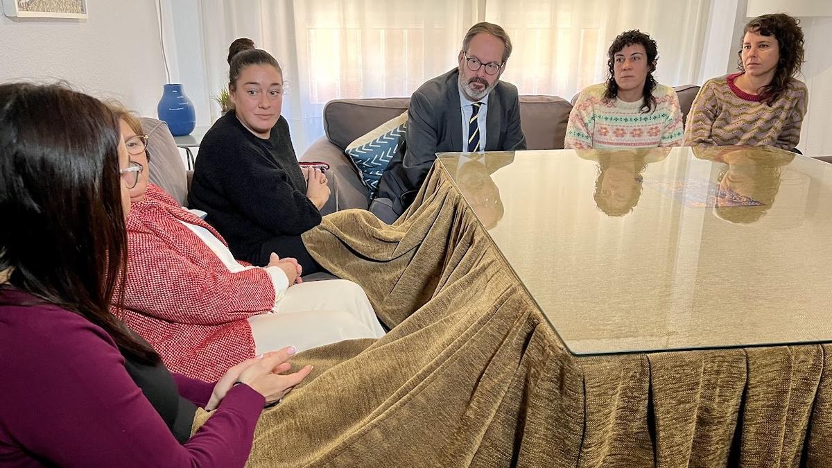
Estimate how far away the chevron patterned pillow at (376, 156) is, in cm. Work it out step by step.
Endpoints: (345, 152), (408, 116)
Real size ≈ 32.6 cm
Size in the image = √((408 - 345)² + (152 - 116)²) = 73 px
Focal length ≈ 630 px
Distance from the camera = focal length × real size / size in the image = 630 × 32.6 / 73 = 281.3 cm
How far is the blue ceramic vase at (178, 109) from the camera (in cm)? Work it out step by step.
Endpoints: (176, 83), (176, 136)
Real size ≈ 24.2 cm
Size in the image = 136 - 83 = 53 px
Distance from the camera = focal length × real size / size in the image = 630 × 24.2 / 53 = 287.7 cm
